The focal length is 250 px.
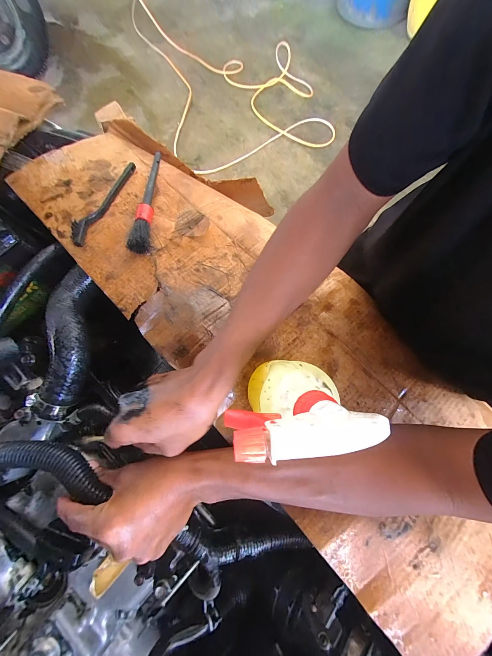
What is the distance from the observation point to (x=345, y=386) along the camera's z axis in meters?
0.329

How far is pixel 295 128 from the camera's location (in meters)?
1.821

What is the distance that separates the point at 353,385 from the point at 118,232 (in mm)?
408

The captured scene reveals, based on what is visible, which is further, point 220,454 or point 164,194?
point 164,194

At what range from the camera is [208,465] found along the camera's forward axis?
0.908ft

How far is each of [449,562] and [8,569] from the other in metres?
0.516

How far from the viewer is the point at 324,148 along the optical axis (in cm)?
173.9

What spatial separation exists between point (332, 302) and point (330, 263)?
3.28 inches

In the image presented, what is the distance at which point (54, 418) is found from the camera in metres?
0.333

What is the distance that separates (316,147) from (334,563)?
7.085ft

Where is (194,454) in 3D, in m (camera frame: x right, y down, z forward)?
(-0.059, 0.144, 0.287)

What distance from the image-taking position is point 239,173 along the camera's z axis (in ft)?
5.538

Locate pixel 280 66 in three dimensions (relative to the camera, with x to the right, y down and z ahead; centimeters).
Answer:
(26.6, -200.7, 193.3)

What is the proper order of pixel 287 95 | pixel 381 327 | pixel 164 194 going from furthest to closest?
pixel 287 95
pixel 164 194
pixel 381 327

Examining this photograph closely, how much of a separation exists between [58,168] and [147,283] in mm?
269

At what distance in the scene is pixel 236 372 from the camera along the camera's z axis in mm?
267

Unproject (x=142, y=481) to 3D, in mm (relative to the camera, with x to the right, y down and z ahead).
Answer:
(-107, 158, 260)

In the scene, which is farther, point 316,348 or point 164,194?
point 164,194

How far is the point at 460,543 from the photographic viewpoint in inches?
10.89

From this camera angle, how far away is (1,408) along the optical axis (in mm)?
381

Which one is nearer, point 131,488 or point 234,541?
point 131,488

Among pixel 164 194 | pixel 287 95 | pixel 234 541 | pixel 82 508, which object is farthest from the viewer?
pixel 287 95
